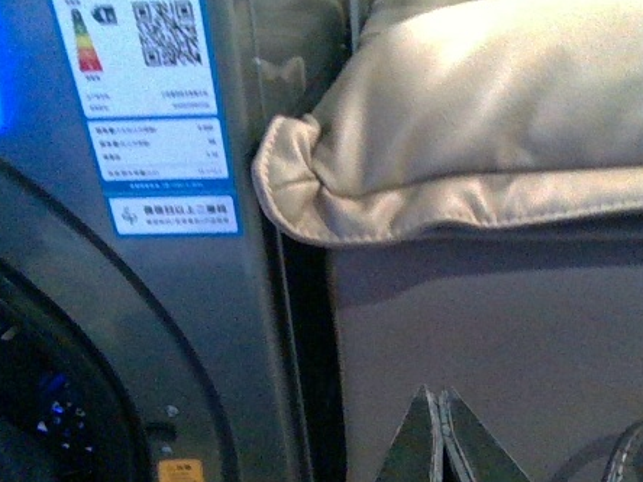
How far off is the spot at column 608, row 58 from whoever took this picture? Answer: 27.3 centimetres
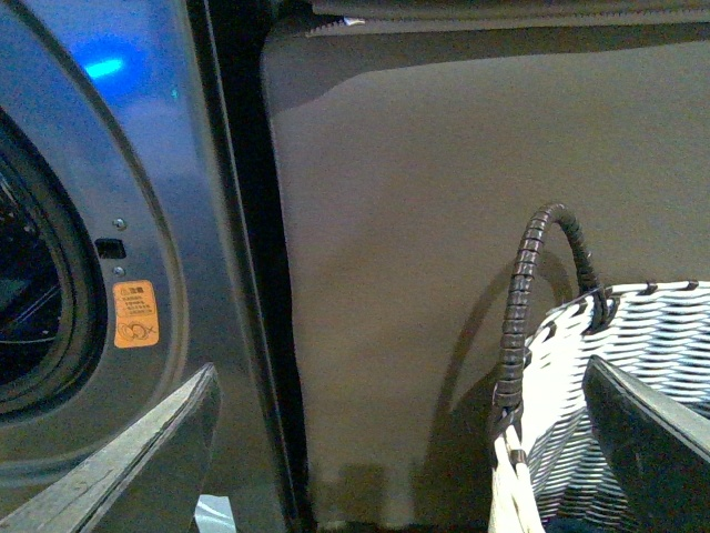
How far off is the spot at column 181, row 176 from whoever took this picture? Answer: 28.5 centimetres
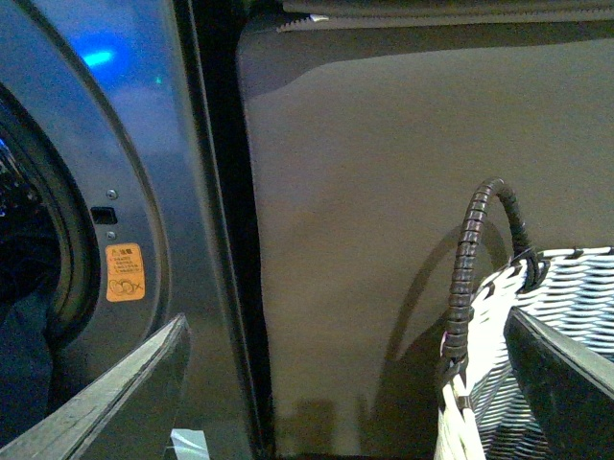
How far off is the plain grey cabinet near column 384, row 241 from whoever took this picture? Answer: 33.0 centimetres
